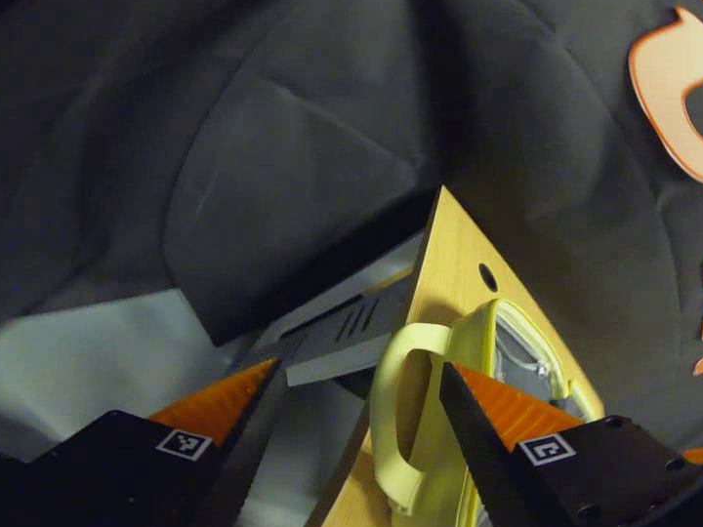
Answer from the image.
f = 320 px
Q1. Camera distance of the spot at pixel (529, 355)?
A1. 0.335 meters, roughly.

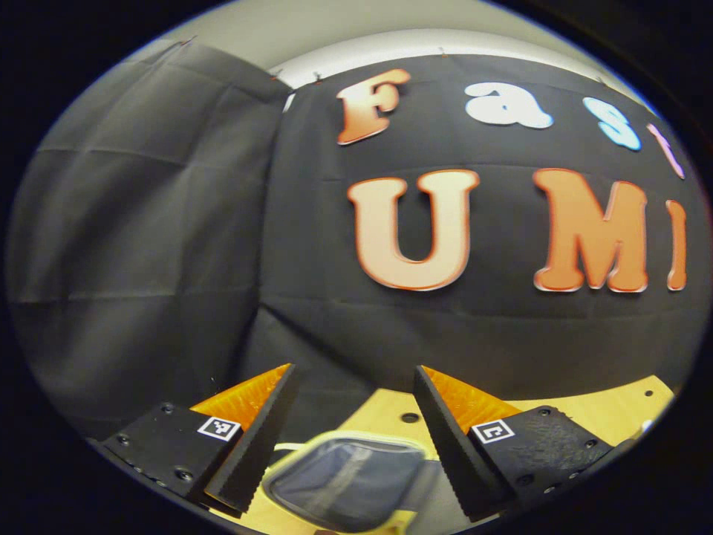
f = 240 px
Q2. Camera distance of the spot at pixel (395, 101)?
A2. 0.620 meters, roughly.

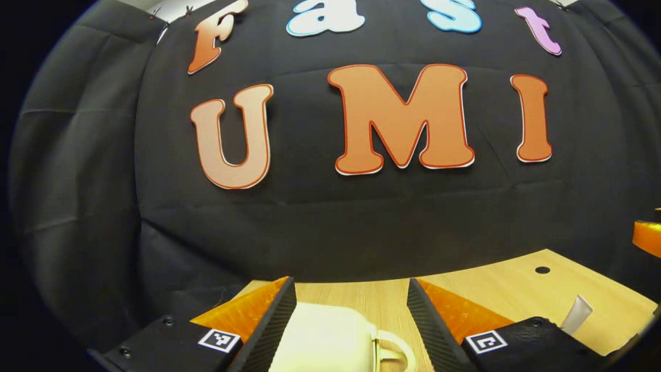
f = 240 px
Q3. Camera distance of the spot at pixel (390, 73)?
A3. 0.514 meters, roughly.

